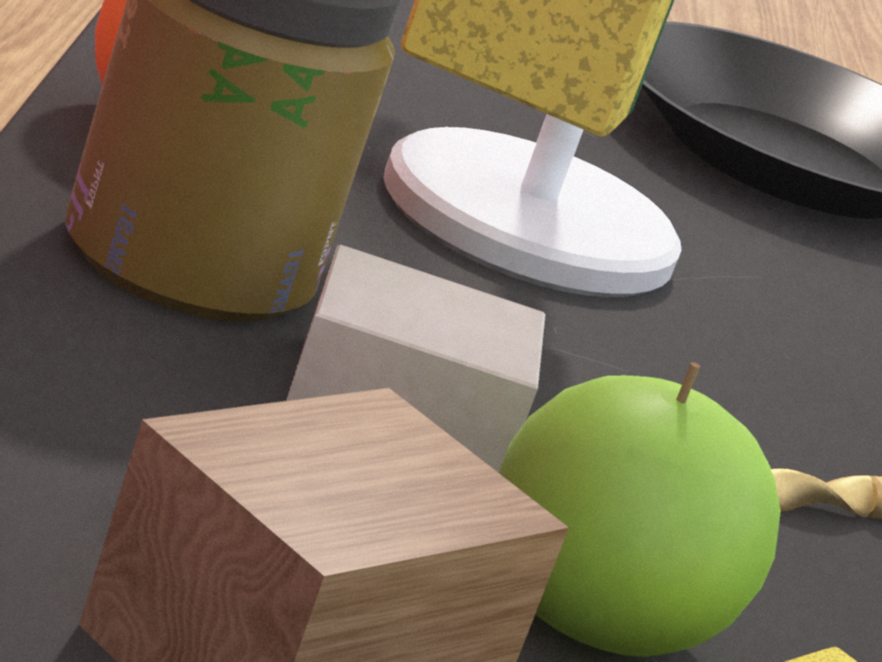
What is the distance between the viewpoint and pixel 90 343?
719 mm

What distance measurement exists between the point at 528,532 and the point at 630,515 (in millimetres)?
47

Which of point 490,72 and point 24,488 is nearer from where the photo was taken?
point 24,488

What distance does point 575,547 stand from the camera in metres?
0.62

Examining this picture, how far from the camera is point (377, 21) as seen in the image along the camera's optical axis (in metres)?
0.73

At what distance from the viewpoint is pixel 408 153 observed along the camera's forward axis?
89.6 centimetres

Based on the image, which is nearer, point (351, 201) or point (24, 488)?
point (24, 488)

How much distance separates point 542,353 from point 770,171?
22.7 centimetres

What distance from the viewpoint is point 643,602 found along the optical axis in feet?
2.04

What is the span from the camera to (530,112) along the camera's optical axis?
3.368 feet

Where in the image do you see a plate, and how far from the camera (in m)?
(773, 116), 1.115 m

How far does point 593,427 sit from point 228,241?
0.16 meters

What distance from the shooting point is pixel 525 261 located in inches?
33.78

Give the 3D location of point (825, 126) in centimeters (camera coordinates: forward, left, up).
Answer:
(111.9, -16.5, 8.8)

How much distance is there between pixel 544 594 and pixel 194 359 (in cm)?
14.6

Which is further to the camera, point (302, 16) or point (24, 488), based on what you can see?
point (302, 16)

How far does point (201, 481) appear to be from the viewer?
0.56m

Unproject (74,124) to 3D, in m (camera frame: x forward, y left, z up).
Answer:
(0.860, 0.121, 0.068)
